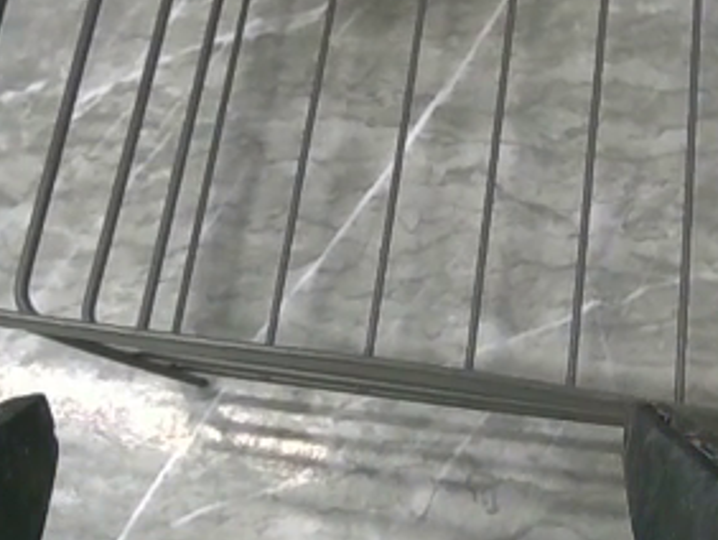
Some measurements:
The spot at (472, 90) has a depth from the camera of 13.9 inches.
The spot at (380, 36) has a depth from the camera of 14.4 inches.
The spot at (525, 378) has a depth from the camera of 12.4 inches.
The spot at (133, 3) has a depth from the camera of 15.1 inches.
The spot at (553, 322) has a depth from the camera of 12.6 inches.
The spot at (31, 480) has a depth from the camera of 5.5 inches.
